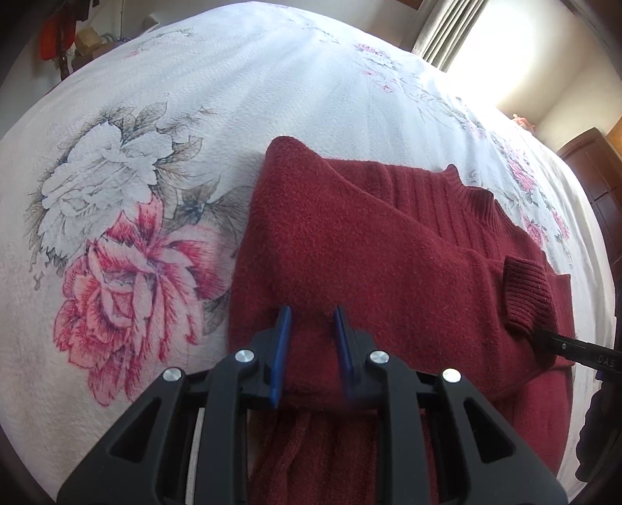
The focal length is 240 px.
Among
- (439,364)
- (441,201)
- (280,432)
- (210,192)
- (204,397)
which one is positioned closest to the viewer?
(204,397)

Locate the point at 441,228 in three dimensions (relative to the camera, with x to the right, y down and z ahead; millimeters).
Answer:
(125, -26, 207)

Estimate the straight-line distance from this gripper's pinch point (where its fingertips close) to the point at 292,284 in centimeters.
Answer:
2.5

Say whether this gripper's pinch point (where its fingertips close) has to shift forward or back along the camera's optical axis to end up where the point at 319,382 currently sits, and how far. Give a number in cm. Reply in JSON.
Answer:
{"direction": "back", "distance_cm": 2.9}

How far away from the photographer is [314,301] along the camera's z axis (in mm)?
120

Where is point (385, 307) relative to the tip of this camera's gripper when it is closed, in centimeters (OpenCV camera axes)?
(4.2, -0.5, 0.1)

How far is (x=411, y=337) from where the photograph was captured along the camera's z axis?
127 millimetres

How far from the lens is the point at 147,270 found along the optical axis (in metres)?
0.11

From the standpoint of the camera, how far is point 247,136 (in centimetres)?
19.5

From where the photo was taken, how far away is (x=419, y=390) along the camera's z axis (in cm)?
6.7

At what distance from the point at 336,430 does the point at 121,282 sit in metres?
0.14

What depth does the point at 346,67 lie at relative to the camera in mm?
392

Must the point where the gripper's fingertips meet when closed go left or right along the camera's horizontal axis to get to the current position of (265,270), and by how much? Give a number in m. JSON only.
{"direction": "left", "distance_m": 0.024}

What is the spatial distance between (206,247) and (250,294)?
4.4cm

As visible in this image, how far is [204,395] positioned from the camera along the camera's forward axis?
6.4 cm

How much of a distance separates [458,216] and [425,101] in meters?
0.39

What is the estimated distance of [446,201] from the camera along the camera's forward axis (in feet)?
0.76

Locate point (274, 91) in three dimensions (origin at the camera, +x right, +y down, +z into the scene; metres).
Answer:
(-0.050, -0.213, 0.254)

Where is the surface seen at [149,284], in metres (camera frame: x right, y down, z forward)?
(-0.092, 0.016, 0.111)

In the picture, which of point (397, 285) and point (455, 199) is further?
point (455, 199)

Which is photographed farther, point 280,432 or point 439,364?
point 439,364

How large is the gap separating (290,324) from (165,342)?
2.66 inches

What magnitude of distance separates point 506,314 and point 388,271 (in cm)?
13.5

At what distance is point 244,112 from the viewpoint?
0.21 m

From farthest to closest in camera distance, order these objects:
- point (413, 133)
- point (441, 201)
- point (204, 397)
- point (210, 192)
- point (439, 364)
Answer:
point (413, 133) > point (441, 201) > point (210, 192) > point (439, 364) > point (204, 397)

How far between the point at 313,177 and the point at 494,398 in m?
0.22

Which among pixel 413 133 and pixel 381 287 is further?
pixel 413 133
